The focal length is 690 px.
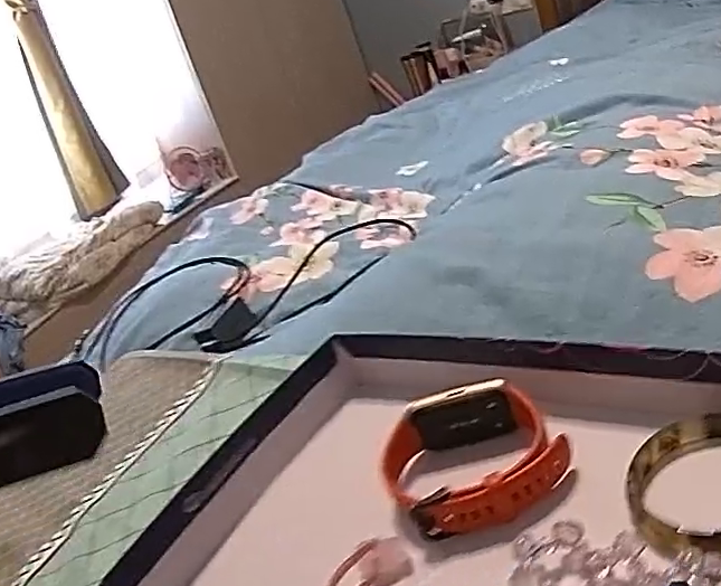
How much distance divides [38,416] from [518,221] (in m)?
0.476

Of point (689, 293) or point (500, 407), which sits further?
point (689, 293)

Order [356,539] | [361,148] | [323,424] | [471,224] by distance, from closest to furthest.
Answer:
[356,539], [323,424], [471,224], [361,148]

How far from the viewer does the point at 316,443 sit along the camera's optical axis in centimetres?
32.5

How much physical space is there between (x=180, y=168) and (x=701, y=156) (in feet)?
7.637

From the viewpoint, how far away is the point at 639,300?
43.8 cm

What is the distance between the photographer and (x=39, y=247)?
2.347m

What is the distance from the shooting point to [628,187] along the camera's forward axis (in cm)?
55.6

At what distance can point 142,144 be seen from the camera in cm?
267.9

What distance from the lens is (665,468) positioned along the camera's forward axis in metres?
0.218

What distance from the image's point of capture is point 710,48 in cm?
101.3

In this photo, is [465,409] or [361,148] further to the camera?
[361,148]

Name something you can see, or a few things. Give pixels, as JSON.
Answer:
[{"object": "clear bead bracelet", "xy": [614, 584]}]

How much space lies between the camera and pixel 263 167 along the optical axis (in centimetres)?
265.5

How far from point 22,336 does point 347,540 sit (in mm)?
2078

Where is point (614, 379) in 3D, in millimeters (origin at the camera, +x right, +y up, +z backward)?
(97, -32, -249)

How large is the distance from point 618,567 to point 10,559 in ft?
1.163

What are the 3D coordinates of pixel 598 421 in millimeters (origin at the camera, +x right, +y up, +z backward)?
(93, -49, -254)
